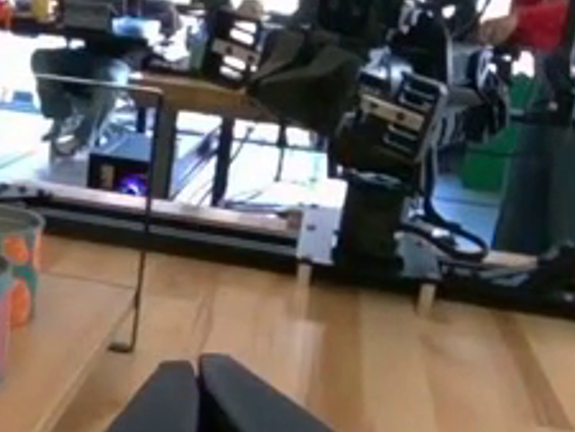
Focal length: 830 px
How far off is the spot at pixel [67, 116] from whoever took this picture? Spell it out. Three thousand four hundred sixty-five millimetres
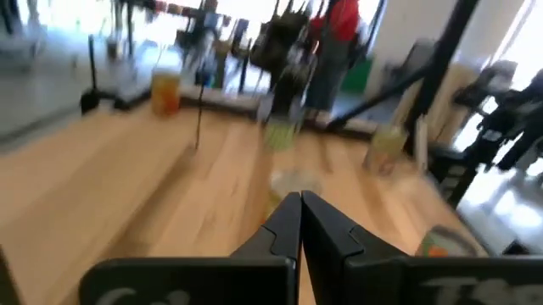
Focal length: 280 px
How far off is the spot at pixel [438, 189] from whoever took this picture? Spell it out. Six hundred twelve millimetres
